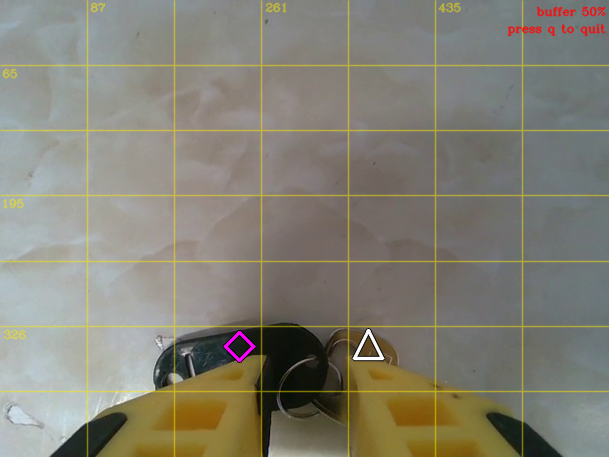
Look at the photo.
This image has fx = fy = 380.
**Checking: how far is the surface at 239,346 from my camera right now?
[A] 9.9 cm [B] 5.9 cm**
[A]

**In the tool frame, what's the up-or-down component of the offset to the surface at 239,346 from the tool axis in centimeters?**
up 0.2 cm

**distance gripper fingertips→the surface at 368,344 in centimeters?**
1.9 cm

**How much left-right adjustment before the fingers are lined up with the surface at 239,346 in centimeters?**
left 1.8 cm

